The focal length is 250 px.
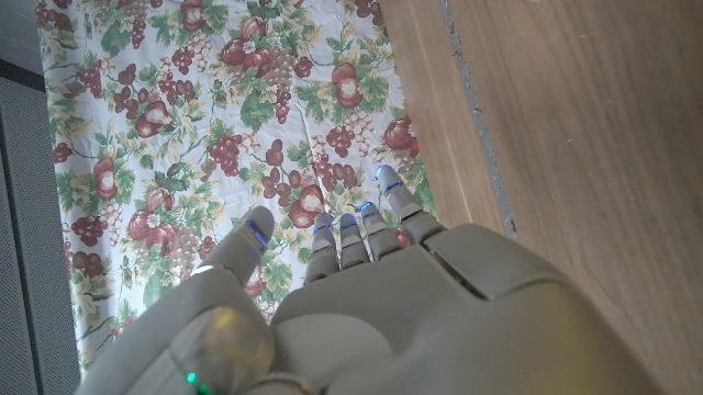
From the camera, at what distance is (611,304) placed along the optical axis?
15.2cm

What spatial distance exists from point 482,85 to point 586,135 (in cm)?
11.0

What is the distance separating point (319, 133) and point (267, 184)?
150 mm

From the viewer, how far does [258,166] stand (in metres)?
0.531

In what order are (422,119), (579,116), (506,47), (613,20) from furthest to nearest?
(422,119) > (506,47) > (579,116) > (613,20)

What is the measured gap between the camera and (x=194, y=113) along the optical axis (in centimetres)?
56.1

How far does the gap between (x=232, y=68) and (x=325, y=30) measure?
227 millimetres

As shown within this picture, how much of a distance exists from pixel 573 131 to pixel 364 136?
0.397 m

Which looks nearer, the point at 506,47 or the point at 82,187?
the point at 506,47

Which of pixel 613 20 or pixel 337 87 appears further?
pixel 337 87

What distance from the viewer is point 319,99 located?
0.535 m

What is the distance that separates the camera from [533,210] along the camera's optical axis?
202mm

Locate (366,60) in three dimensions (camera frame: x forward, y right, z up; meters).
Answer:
(0.534, 0.044, 0.284)

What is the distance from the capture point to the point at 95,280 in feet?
1.766

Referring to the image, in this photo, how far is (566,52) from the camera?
13.9 cm

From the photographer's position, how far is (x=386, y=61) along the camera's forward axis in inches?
20.85

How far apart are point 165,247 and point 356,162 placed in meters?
0.447

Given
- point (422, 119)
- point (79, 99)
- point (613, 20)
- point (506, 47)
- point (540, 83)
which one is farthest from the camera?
point (79, 99)

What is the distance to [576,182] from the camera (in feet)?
0.505

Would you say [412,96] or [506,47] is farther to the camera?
[412,96]

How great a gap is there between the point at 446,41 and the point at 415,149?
0.247m

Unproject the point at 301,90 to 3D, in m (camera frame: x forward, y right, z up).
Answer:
(0.541, -0.098, 0.228)

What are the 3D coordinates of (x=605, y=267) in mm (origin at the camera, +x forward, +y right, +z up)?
(149, 157, -36)
